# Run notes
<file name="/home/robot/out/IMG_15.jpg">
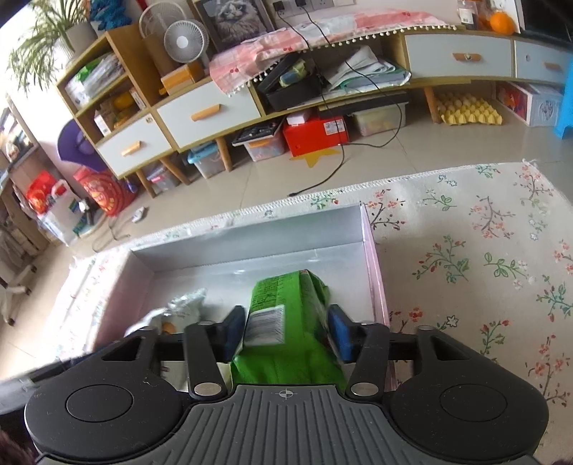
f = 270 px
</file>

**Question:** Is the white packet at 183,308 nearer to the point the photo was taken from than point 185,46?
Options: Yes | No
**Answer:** Yes

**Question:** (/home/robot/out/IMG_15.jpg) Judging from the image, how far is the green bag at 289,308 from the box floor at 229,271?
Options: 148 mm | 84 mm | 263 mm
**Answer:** 148 mm

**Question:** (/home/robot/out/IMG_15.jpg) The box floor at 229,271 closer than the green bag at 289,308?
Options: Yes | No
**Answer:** No

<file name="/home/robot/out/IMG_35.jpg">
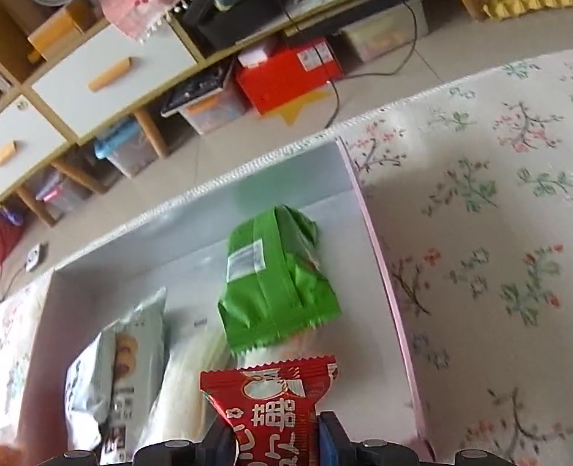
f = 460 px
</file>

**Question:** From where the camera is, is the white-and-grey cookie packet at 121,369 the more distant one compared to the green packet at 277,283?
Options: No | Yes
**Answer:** Yes

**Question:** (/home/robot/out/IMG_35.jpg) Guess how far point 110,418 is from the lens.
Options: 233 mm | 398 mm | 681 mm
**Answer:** 233 mm

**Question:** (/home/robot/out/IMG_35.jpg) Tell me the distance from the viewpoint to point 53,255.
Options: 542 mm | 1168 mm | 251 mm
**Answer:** 1168 mm

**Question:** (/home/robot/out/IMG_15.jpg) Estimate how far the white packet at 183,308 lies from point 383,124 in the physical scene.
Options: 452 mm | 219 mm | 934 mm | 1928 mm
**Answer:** 934 mm

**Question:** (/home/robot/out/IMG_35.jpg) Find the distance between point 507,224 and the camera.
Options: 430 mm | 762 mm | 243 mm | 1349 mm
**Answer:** 243 mm

